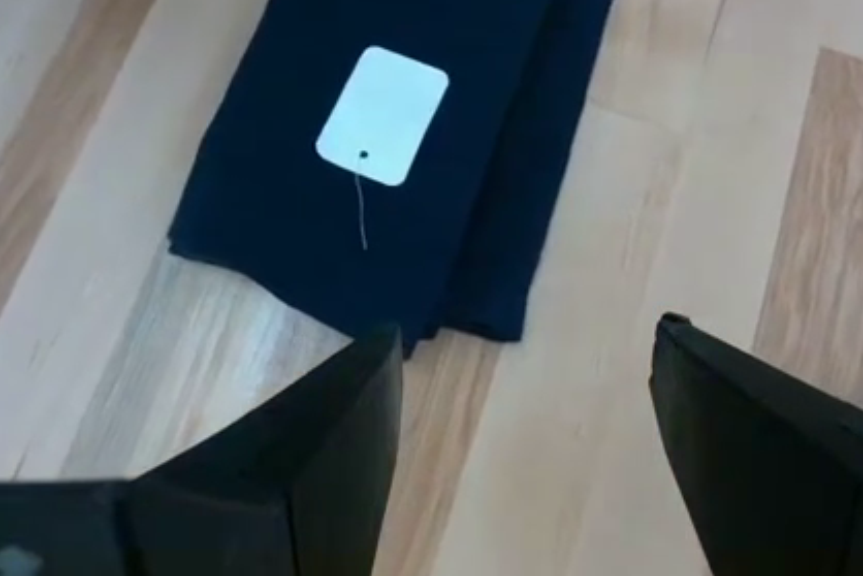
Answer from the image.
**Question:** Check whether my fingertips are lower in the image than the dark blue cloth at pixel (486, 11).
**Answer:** yes

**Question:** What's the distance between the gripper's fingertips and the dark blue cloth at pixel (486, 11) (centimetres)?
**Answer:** 18.5 cm

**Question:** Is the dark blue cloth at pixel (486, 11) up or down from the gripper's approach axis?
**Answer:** up

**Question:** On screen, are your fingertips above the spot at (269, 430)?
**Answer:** yes

